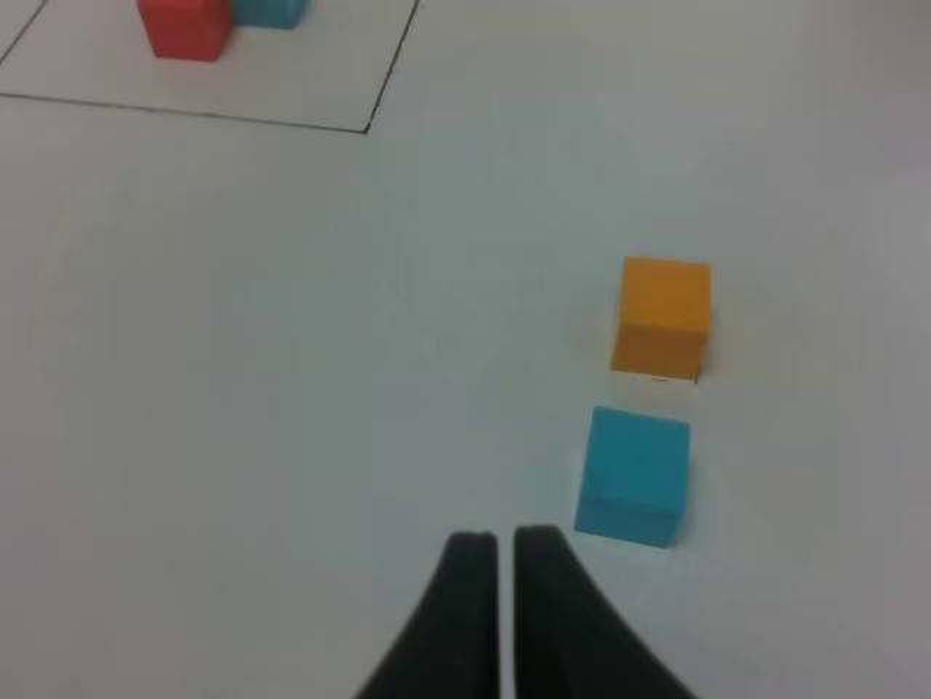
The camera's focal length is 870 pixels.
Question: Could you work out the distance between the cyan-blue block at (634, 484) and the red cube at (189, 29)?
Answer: 15.3 inches.

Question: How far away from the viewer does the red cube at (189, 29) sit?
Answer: 21.1 inches.

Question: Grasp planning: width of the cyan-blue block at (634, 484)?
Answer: 1.6 inches.

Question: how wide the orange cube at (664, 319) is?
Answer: 1.6 inches.

